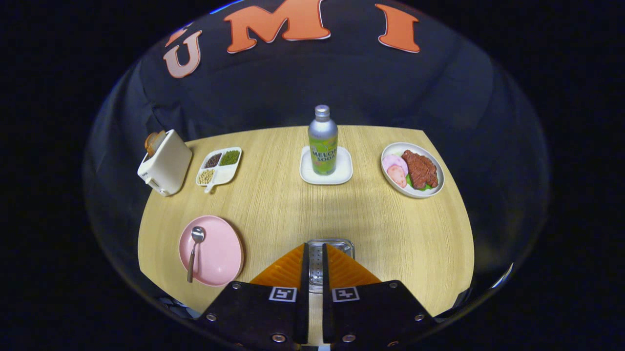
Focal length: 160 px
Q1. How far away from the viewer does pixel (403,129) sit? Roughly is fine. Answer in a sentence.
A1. The distance from the camera to pixel (403,129) is 52 cm.

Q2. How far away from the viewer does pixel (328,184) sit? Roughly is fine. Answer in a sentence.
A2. The distance from the camera to pixel (328,184) is 38 cm.

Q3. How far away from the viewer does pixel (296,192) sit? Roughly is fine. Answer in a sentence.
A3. The distance from the camera to pixel (296,192) is 39 cm.

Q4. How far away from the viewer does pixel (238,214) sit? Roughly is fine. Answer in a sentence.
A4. The distance from the camera to pixel (238,214) is 36 cm.

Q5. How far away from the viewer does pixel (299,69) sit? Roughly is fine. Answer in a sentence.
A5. The distance from the camera to pixel (299,69) is 41 cm.

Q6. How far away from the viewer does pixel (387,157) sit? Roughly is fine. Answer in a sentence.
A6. The distance from the camera to pixel (387,157) is 41 cm.

